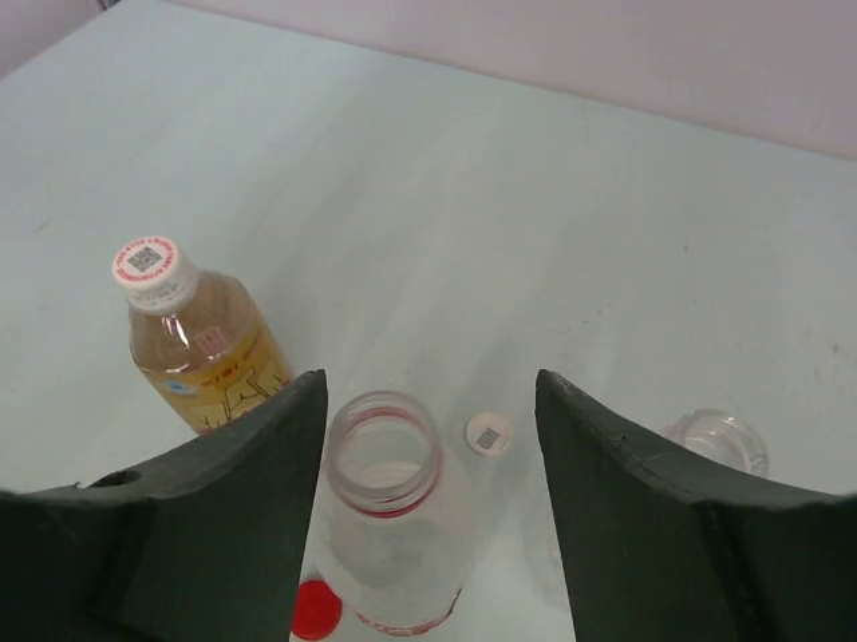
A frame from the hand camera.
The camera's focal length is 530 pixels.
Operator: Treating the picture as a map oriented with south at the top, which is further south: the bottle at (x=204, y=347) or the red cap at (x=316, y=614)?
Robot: the bottle
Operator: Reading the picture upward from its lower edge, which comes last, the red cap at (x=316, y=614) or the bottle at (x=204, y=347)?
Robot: the bottle
